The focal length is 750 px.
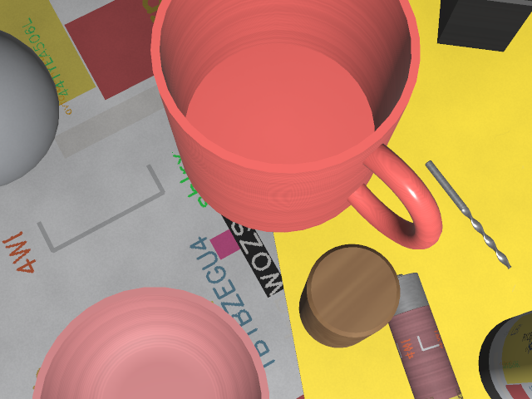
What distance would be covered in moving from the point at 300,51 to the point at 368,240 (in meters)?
0.092

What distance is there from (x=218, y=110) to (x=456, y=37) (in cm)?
11.3

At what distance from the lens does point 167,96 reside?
0.813 feet

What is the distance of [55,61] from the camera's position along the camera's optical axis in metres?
0.348

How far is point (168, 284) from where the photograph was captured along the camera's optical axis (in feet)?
1.056

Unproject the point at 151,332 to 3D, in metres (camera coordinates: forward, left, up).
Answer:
(0.310, 0.047, -0.055)

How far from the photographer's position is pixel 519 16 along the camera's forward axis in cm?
31.6

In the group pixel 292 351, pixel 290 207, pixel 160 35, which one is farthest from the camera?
pixel 292 351

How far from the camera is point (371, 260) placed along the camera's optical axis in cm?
26.6

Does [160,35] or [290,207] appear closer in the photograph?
[160,35]

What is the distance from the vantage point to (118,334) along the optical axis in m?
0.306

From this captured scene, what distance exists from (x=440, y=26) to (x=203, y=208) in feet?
0.451

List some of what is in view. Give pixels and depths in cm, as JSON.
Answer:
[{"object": "mug", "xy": [293, 109], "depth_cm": 33.7}, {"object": "cylinder", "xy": [348, 296], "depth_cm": 26.2}]

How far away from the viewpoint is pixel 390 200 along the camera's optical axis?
33.0 cm

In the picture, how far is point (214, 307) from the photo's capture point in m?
0.293

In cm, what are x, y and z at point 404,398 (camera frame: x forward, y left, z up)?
(30.9, -5.7, -8.2)

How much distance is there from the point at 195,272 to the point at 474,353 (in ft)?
0.400

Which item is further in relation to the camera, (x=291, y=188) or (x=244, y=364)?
(x=244, y=364)
